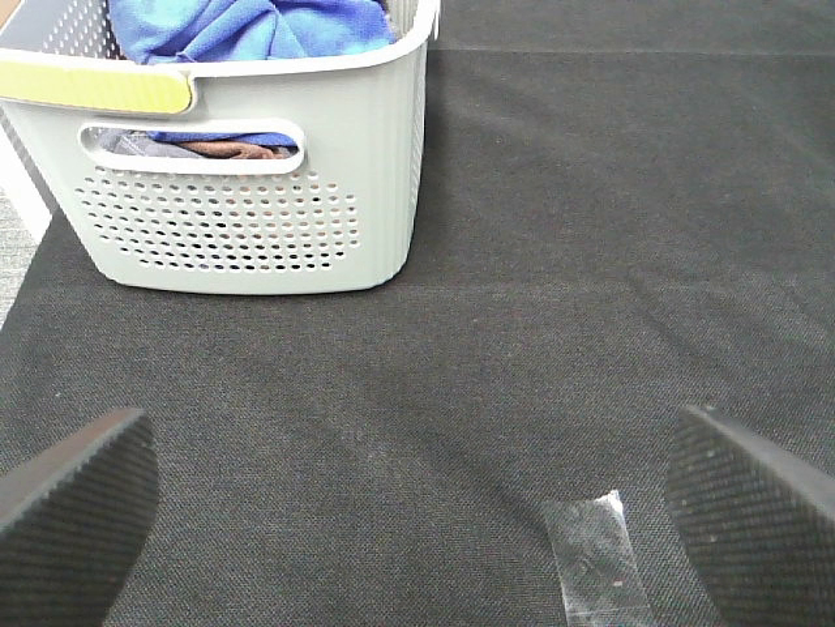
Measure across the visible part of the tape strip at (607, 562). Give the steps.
Real size ≈ 4.4 cm
Edges: (559, 574), (636, 555)
Apparent size = √((636 - 559)² + (574 - 555)²) = 79 px
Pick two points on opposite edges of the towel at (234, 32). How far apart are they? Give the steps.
Real size ≈ 23.2 cm
Edges: (114, 32), (392, 32)
Apparent size = 392 - 114 = 278 px
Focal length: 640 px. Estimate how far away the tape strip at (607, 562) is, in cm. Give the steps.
Distance = focal length · real size / apparent size = 640 · 4.4 / 79 = 35.6 cm
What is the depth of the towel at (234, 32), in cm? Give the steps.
Distance = focal length · real size / apparent size = 640 · 23.2 / 278 = 53.4 cm
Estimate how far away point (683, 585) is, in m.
0.342
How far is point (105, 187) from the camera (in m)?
0.384
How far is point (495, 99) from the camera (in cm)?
63.6
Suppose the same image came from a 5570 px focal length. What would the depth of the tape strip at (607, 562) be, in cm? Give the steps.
Distance = focal length · real size / apparent size = 5570 · 4.4 / 79 = 310.2 cm
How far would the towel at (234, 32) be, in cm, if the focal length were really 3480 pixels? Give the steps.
Distance = focal length · real size / apparent size = 3480 · 23.2 / 278 = 290.4 cm
